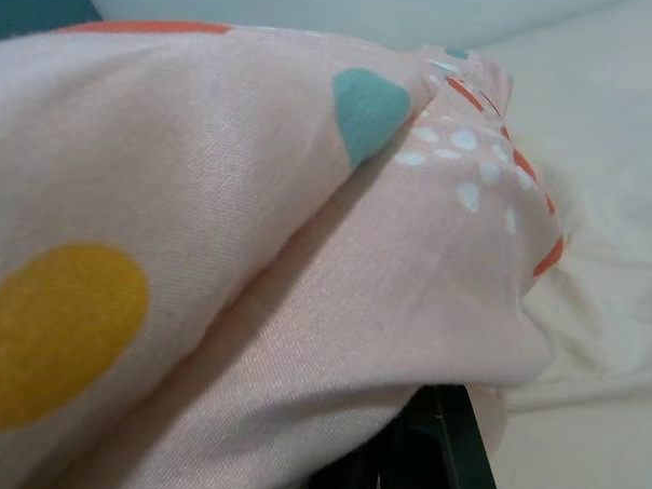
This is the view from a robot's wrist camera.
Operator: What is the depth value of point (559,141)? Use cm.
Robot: 39.6
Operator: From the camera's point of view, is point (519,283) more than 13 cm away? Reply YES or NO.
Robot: NO
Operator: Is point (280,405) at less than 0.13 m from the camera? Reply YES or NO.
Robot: YES
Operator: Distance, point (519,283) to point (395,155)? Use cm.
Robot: 4.3
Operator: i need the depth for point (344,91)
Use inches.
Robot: 2.7
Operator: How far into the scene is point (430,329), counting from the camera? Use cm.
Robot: 6.7
